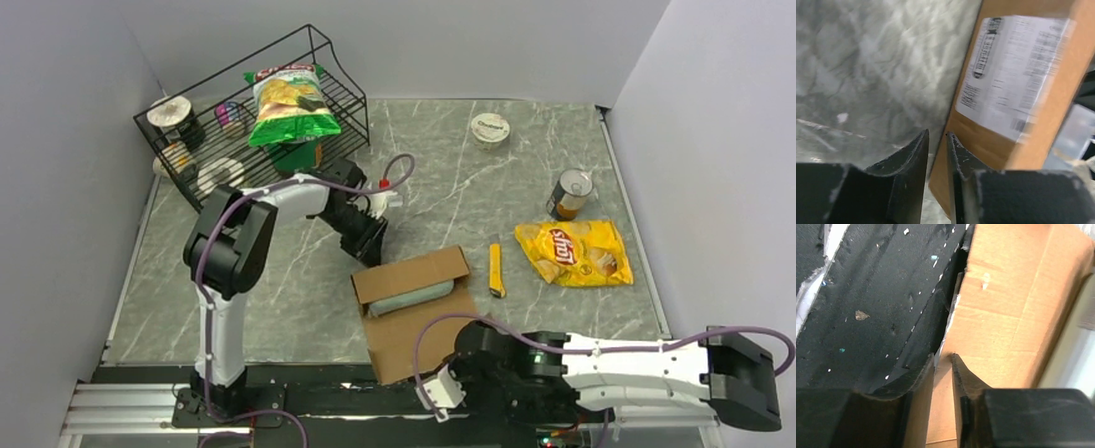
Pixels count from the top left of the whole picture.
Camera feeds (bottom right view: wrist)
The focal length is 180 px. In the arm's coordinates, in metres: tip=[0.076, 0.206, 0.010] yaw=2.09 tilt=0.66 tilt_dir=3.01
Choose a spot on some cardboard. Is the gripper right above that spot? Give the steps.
Cardboard: at (1011, 303)
Going straight down, the gripper lands at: (941, 356)
Error right in the image ≈ 0.066 m
Error up in the image ≈ 0.038 m
Image right, in the arm's axes = (cos(yaw), sin(yaw)) = (cos(2.09), sin(2.09)) = (-0.496, 0.868)
Image up, in the arm's axes = (-sin(yaw), cos(yaw)) = (-0.868, -0.496)
Move = error right * image right + error up * image up = 0.066 * (-0.496, 0.868) + 0.038 * (-0.868, -0.496) = (-0.066, 0.038) m
New position = tip + move = (0.076, 0.206) + (-0.066, 0.038) = (0.010, 0.244) m
Length of the move = sqrt((-0.066)^2 + 0.038^2) = 0.076 m
Lined up (within 0.02 m)? 0.076 >= 0.02, so no
